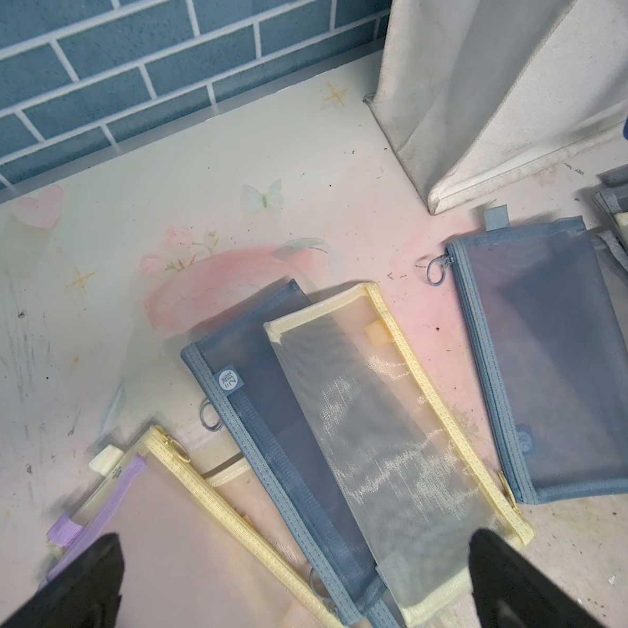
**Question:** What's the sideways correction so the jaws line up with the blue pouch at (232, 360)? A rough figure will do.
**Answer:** 6 cm left

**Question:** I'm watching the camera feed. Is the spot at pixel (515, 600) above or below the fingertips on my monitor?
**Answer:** below

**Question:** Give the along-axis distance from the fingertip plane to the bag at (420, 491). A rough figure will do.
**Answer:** 13 cm

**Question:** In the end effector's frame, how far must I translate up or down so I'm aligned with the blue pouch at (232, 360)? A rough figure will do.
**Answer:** 7 cm down

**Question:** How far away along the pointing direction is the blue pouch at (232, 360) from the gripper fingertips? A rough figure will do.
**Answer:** 20 cm

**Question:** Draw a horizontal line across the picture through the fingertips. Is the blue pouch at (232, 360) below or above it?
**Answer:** above

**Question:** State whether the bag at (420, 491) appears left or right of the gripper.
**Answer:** right

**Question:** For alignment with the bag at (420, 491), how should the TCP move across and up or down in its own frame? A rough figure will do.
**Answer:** 10 cm right; 14 cm down

